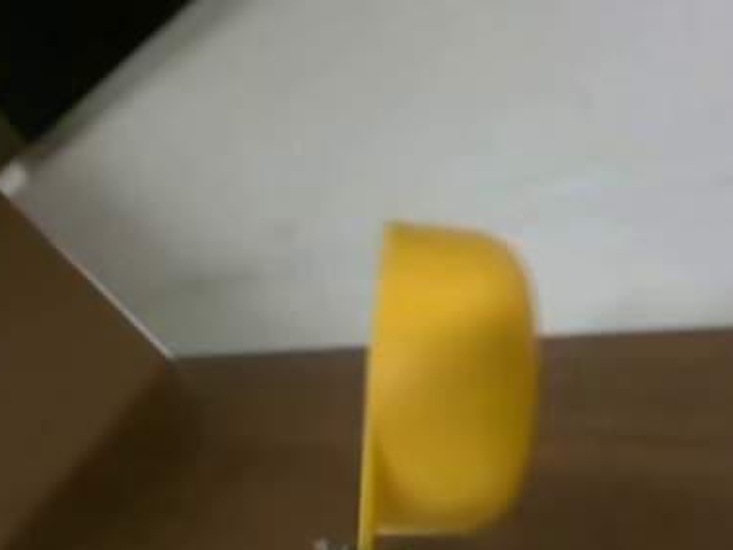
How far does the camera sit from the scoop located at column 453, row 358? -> 10 centimetres.
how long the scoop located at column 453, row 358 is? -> 5 centimetres.
